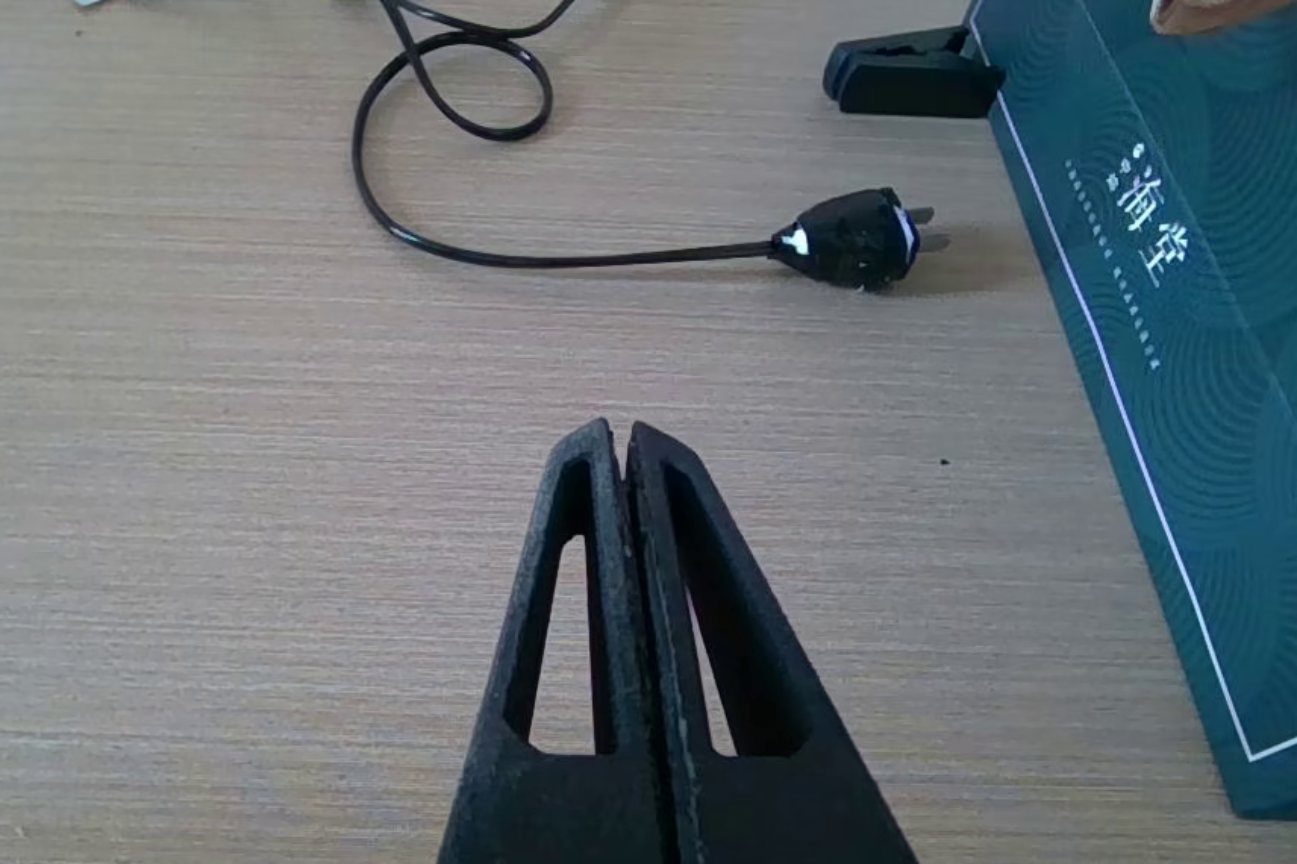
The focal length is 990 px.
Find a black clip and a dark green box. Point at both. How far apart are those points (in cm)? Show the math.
Black clip: pixel (908, 73), depth ≈ 35.8 cm
Dark green box: pixel (1258, 164), depth ≈ 23.8 cm
Difference in the image plane ≈ 8.4 cm
Depth difference = 35.8 - 23.8 = 12.0 cm
Distance = √(difference in the image plane² + depth difference²) = √(8.4² + 12.0²) = 14.6 cm
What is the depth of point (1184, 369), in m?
0.261
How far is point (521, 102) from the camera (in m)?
0.368
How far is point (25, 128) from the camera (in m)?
0.353
